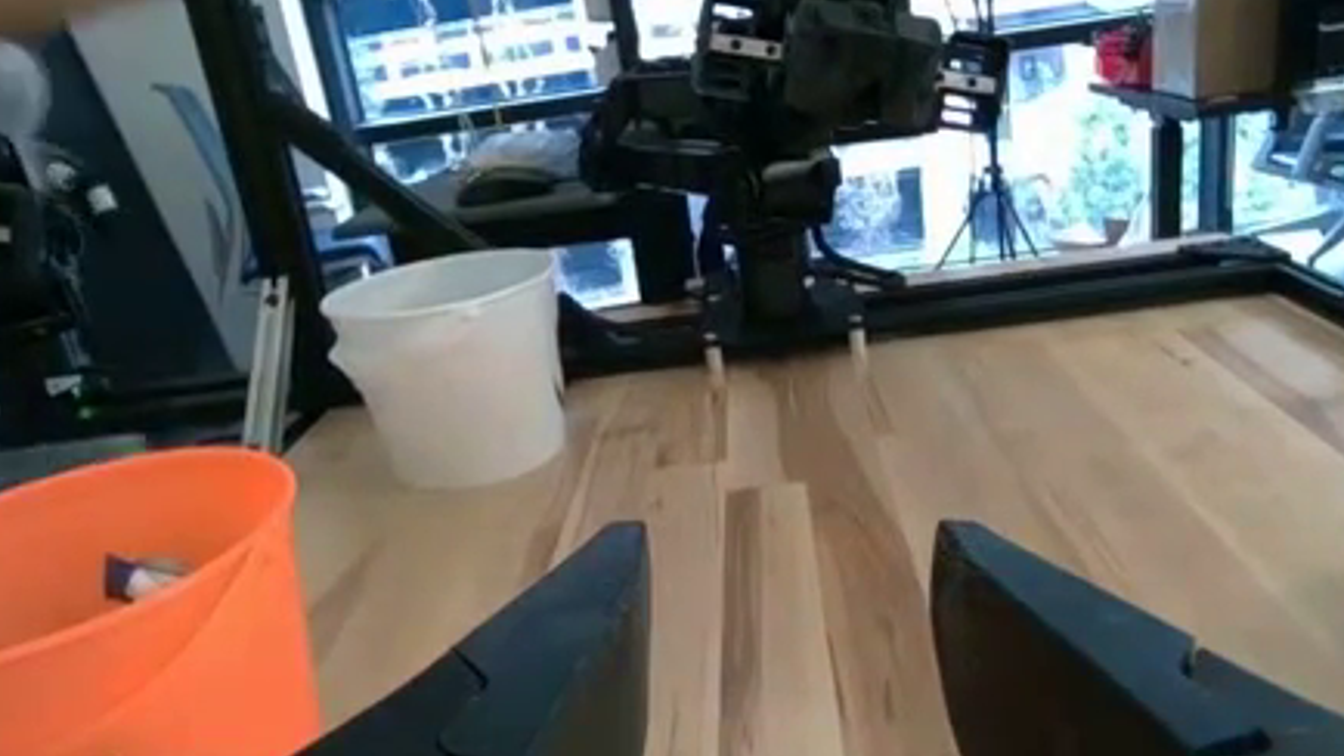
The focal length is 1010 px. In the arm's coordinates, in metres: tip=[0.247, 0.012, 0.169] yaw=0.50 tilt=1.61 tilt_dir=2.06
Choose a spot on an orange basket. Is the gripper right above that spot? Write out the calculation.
Orange basket: pixel (4, 698)
Where the gripper would land: below the picture
Gap right in the picture ≈ -0.209 m
Gap up in the picture ≈ 0.126 m
Picture right, in the arm's axes = (cos(yaw), sin(yaw)) = (cos(0.50), sin(0.50)) = (0.878, 0.479)
Picture up, in the arm's axes = (-sin(yaw), cos(yaw)) = (-0.479, 0.878)
Move = gap right * picture right + gap up * picture up = -0.209 * (0.878, 0.479) + 0.126 * (-0.479, 0.878) = (-0.244, 0.011) m
New position = tip + move = (0.247, 0.012) + (-0.244, 0.011) = (0.003, 0.023) m
Length of the move = sqrt((-0.244)^2 + 0.011^2) = 0.244 m
Lined up (within 0.02 m)? 0.244 >= 0.02, so no
